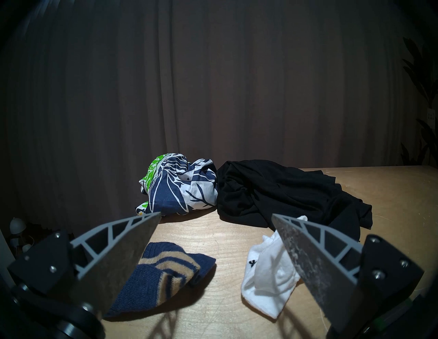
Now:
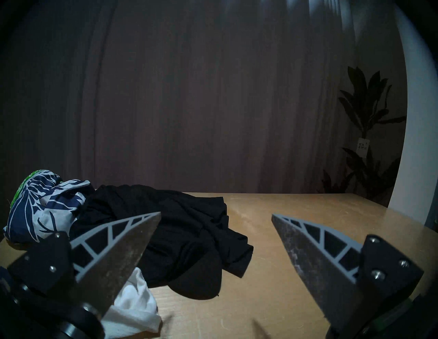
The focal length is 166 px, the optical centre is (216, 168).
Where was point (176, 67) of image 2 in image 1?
[243, 54]
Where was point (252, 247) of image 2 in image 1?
[371, 206]
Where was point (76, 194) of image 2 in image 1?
[208, 170]
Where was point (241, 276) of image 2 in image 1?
[370, 228]
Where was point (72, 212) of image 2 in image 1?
[213, 183]
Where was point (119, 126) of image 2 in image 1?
[197, 118]
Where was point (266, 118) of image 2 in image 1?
[339, 92]
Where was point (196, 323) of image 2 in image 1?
hidden
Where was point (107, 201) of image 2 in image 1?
[241, 172]
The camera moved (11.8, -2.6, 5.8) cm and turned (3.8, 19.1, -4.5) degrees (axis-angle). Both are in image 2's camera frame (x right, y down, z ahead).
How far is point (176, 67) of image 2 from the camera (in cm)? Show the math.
Match in image 1: (243, 54)
Lens distortion: too large to triangulate
Depth by eye ≈ 90.0 cm
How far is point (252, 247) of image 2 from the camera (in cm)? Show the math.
Match in image 1: (371, 206)
Lens distortion: too large to triangulate
Depth by eye ≈ 27.5 cm
